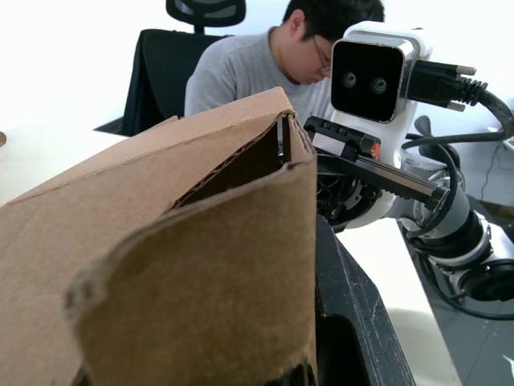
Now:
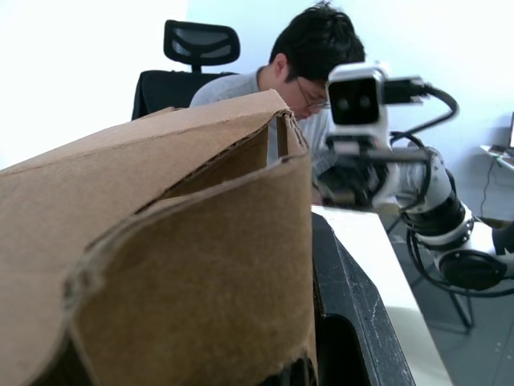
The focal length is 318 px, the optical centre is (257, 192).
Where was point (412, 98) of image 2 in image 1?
moved
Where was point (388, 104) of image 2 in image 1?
moved
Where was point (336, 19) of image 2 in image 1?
out of view
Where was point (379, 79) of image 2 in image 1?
moved
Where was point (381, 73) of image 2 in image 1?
moved
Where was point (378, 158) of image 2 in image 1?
moved
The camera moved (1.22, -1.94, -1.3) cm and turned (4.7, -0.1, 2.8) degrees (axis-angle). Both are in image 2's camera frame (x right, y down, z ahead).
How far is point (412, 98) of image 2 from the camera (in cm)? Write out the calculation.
Match in image 1: it moved, so can't triangulate
Depth: about 24.0 cm
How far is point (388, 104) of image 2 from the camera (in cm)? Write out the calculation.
Match in image 1: it moved, so can't triangulate
Depth: about 24.5 cm
